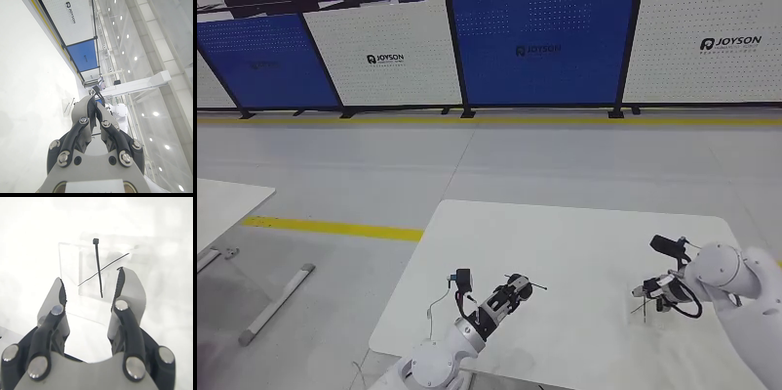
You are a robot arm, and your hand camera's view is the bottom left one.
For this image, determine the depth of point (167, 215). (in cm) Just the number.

11.7

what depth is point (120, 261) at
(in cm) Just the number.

15.6

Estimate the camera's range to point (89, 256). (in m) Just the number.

0.166

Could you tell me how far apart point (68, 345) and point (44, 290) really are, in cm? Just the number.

13.5

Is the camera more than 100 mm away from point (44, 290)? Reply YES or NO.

YES

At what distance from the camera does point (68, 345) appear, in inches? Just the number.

11.2

